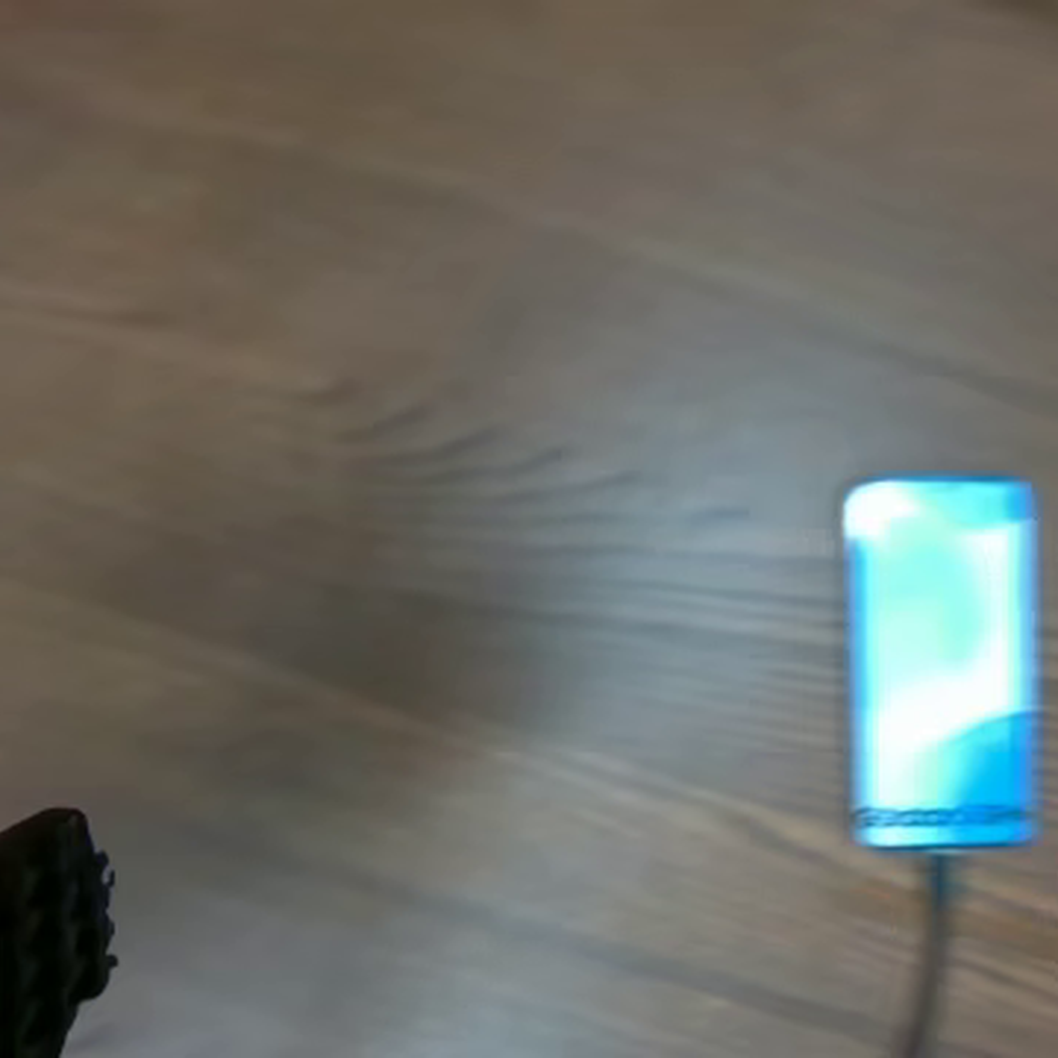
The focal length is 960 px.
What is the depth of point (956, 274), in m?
0.421
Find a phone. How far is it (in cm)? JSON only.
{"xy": [944, 662], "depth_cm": 40.6}
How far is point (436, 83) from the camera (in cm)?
40.8
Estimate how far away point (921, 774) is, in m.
0.403
